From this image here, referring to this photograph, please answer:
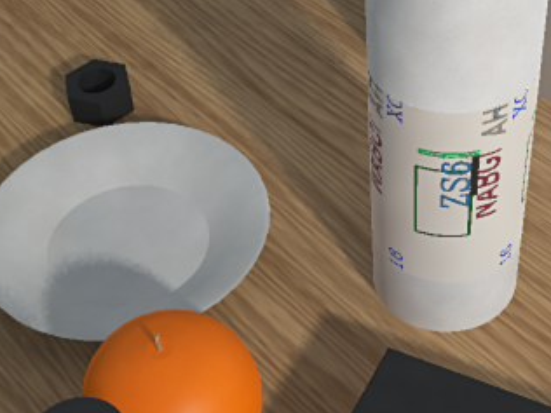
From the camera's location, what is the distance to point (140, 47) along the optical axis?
77.6 cm

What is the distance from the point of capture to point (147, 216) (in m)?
0.661

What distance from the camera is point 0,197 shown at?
2.159 feet

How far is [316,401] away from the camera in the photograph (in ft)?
1.868

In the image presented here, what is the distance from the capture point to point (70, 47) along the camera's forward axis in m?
0.782

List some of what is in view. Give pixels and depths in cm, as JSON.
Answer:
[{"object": "nut", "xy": [98, 93], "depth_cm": 71.5}]

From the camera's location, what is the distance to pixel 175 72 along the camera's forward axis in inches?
29.74

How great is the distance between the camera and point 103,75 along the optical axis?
28.98 inches
